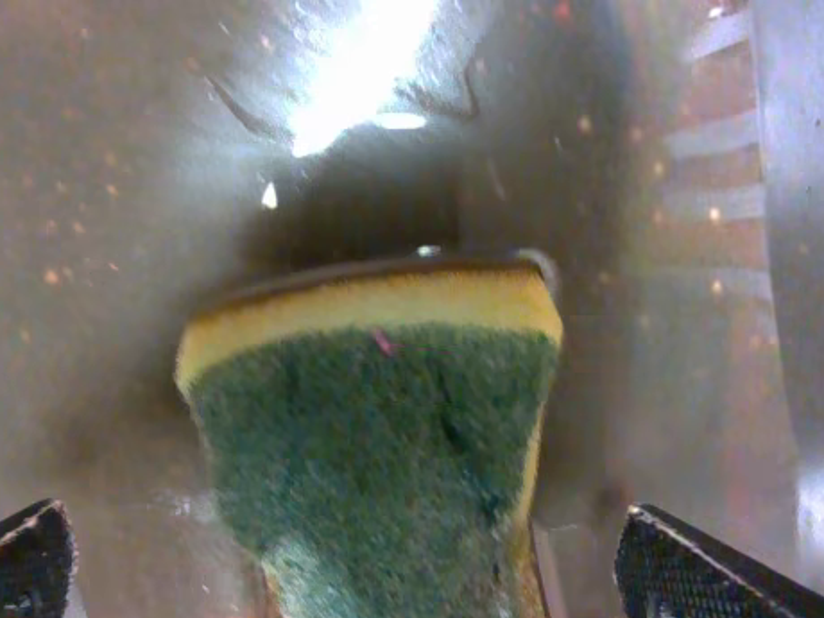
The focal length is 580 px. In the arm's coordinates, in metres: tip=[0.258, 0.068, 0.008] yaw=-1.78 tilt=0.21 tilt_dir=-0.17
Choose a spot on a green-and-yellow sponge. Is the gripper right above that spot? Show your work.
Green-and-yellow sponge: pixel (375, 432)
Spot straight below the gripper: (341, 533)
Offset right in the picture ≈ 0.005 m
Offset up in the picture ≈ 0.020 m
Picture right, in the arm's axes = (cos(yaw), sin(yaw)) = (cos(-1.78), sin(-1.78)) = (-0.208, -0.978)
Picture up, in the arm's axes = (-sin(yaw), cos(yaw)) = (0.978, -0.208)
Move = offset right * picture right + offset up * picture up = 0.005 * (-0.208, -0.978) + 0.020 * (0.978, -0.208) = (0.019, -0.009) m
New position = tip + move = (0.258, 0.068) + (0.019, -0.009) = (0.277, 0.059) m
Distance to move = sqrt(0.019^2 + (-0.009)^2) = 0.021 m
Lined up (within 0.02 m)? 0.021 >= 0.02, so no
